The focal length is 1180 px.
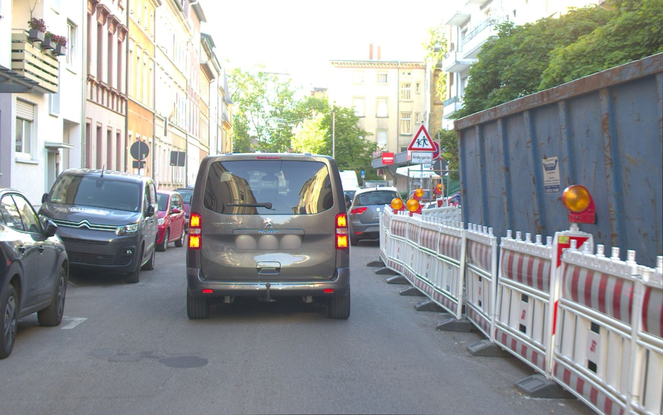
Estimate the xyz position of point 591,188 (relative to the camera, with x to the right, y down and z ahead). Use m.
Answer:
(2.03, -0.11, 9.17)

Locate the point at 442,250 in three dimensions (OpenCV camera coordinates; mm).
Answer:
(1502, 625, 15751)

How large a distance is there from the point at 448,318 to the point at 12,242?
5.89 meters

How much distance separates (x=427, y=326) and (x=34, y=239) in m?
4.56

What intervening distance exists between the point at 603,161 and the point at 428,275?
847 centimetres

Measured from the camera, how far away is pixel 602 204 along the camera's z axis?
8.88 meters

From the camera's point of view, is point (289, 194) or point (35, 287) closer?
point (35, 287)

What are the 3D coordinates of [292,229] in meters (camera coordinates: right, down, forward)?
(-0.39, 0.27, 12.48)

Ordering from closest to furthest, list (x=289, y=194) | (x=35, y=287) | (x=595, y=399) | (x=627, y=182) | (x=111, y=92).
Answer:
(x=595, y=399) < (x=627, y=182) < (x=35, y=287) < (x=289, y=194) < (x=111, y=92)

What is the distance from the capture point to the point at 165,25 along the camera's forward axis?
5718 centimetres

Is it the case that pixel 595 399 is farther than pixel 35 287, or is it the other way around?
pixel 35 287

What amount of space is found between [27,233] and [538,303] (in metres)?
4.83

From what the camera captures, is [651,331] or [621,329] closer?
[651,331]

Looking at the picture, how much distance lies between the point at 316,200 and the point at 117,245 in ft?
23.0

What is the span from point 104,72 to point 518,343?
30.3m

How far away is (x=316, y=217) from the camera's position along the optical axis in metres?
12.5

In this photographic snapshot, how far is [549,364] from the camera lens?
29.8 feet

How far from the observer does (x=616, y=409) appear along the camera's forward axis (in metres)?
7.25

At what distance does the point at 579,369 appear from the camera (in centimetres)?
837

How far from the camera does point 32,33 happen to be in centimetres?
3048

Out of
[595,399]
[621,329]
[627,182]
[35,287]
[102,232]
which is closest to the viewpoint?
[621,329]

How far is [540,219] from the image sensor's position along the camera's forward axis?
10676 mm

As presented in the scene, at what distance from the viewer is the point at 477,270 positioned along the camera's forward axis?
42.8 feet
